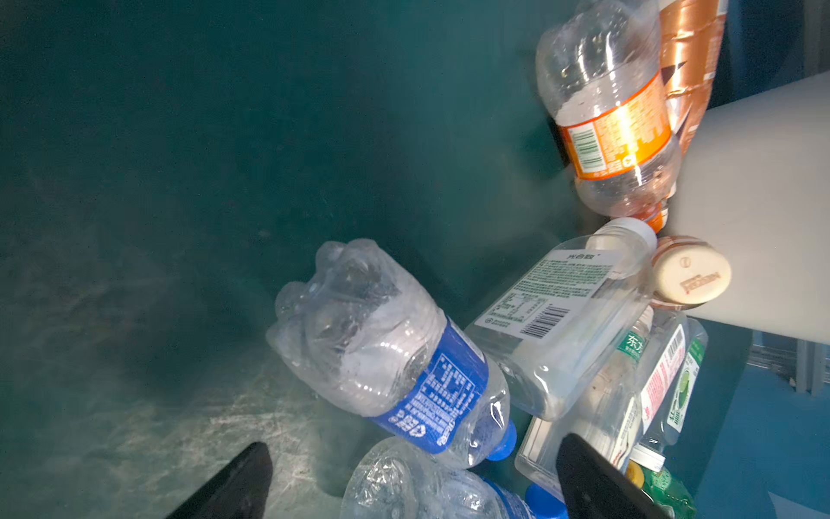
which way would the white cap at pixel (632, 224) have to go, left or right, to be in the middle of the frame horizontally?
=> left
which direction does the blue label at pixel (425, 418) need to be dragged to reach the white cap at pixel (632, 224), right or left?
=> right
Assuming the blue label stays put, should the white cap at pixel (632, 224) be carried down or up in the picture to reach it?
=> down
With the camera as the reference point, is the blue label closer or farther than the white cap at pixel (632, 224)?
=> closer
